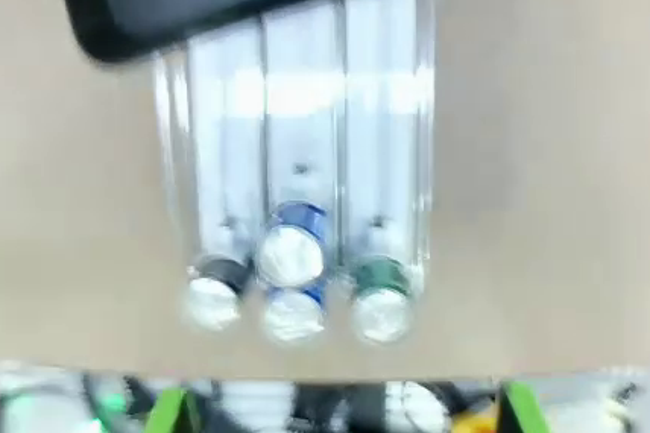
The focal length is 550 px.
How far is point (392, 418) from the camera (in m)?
0.803
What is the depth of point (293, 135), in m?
0.530
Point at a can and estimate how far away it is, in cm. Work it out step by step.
Location: (290, 256)
Edges: (260, 244), (324, 246)
Apparent size = √((324 − 260)² + (246 − 244)²) = 64 px
True size ≈ 4.9 cm
Depth = focal length × true size ÷ apparent size = 550 × 4.9 ÷ 64 = 42.1 cm
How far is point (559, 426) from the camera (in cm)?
73.9
